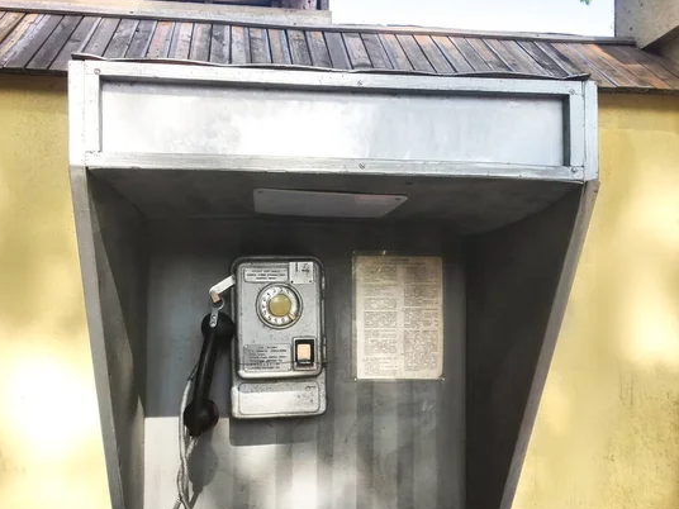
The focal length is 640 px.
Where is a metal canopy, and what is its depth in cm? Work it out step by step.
Position in the image: (332, 138)
Endpoints: (74, 123), (594, 150)
Apparent size = √((594 - 74)² + (150 - 123)²) = 521 px
Physical size ≈ 78.3 cm
Distance from the camera = focal length × physical size / apparent size = 640 × 78.3 / 521 = 96.2 cm
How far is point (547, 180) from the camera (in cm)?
98.4
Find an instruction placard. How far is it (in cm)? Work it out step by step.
Position in the image: (398, 317)
Endpoints: (397, 256), (399, 379)
Apparent size = √((399 - 397)² + (379 - 256)²) = 123 px
Physical size ≈ 25.8 cm
Distance from the camera = focal length × physical size / apparent size = 640 × 25.8 / 123 = 134.2 cm
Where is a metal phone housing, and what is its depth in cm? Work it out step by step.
Position in the image: (278, 338)
Endpoints: (278, 417), (279, 257)
Apparent size = √((279 - 278)² + (417 - 257)²) = 160 px
Physical size ≈ 31.6 cm
Distance from the camera = focal length × physical size / apparent size = 640 × 31.6 / 160 = 126.4 cm
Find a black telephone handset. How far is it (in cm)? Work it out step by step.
Position in the image: (204, 371)
Endpoints: (194, 437), (221, 312)
Apparent size = √((221 - 194)² + (437 - 312)²) = 128 px
Physical size ≈ 24.9 cm
Distance from the camera = focal length × physical size / apparent size = 640 × 24.9 / 128 = 124.5 cm
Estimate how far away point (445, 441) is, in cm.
137.2
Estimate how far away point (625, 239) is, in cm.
158.3
